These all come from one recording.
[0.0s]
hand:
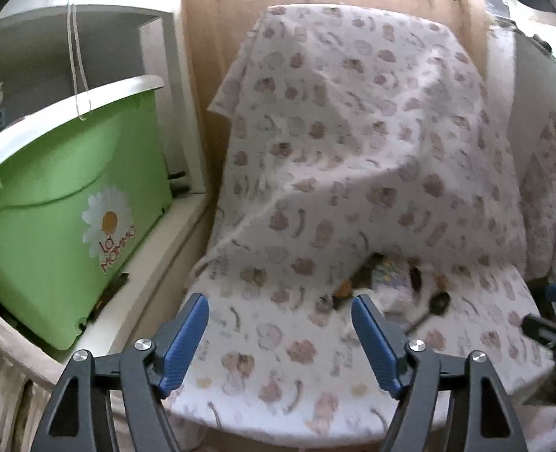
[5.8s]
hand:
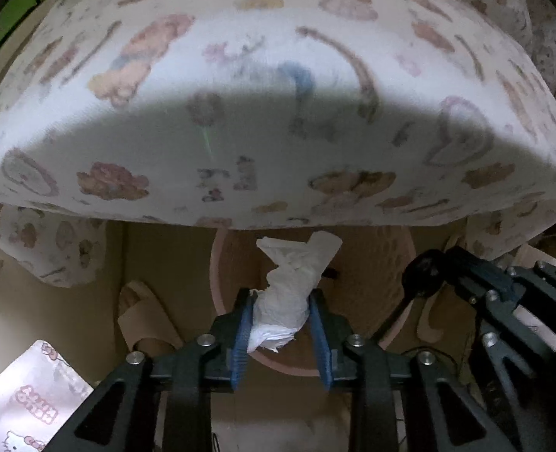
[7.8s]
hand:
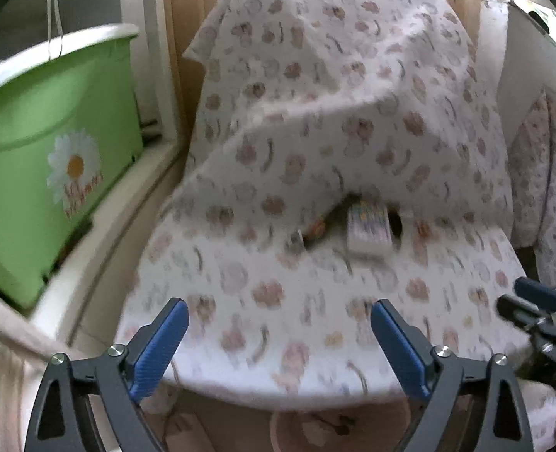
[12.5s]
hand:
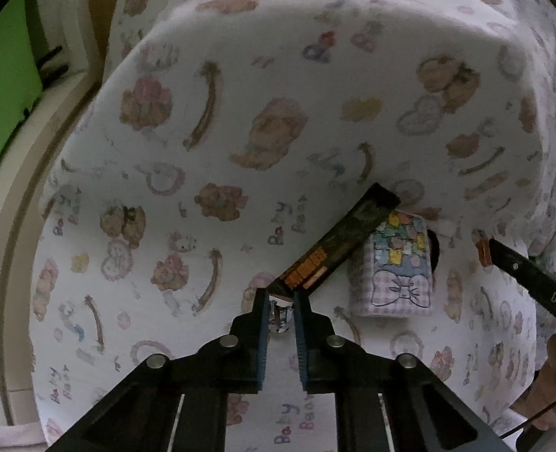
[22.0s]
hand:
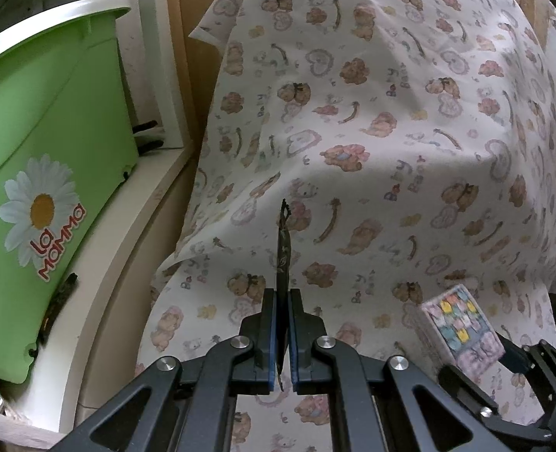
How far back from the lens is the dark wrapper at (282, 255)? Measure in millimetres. Approx. 113 millimeters
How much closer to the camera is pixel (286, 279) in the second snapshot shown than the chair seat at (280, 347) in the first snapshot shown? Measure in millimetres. 130 millimeters
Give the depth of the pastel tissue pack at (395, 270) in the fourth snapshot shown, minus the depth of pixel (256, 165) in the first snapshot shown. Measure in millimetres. -300 millimeters
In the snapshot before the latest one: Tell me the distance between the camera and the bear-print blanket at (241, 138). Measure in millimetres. Approx. 101 millimeters
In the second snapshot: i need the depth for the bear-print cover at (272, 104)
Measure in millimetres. Approx. 52 millimeters
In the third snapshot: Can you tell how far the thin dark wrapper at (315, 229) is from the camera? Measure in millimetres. Approx. 280 millimeters
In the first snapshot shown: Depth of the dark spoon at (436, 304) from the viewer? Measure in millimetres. Approx. 253 millimeters
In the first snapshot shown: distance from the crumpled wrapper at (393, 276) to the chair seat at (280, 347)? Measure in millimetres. Approx. 168 millimeters
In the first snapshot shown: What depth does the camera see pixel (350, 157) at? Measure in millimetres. Approx. 318 millimeters
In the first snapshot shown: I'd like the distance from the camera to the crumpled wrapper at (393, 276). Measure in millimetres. Approx. 278 millimeters
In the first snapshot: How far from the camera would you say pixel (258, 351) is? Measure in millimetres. Approx. 244 millimeters
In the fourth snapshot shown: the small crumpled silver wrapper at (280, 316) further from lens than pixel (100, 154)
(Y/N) Y
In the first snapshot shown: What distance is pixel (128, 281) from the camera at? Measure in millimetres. Approx. 313 millimeters
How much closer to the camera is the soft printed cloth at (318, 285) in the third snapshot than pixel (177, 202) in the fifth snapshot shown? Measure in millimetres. 118 millimeters
